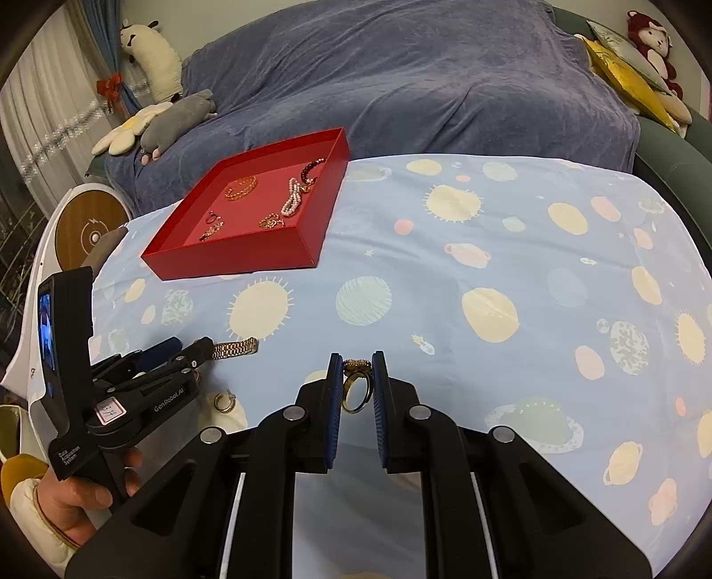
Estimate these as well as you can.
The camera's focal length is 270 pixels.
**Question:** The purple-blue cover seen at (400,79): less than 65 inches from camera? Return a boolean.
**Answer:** True

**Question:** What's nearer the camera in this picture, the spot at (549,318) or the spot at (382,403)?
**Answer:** The spot at (382,403).

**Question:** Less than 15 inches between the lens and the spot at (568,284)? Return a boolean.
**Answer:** True

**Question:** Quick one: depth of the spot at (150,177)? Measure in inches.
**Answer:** About 34.5 inches.

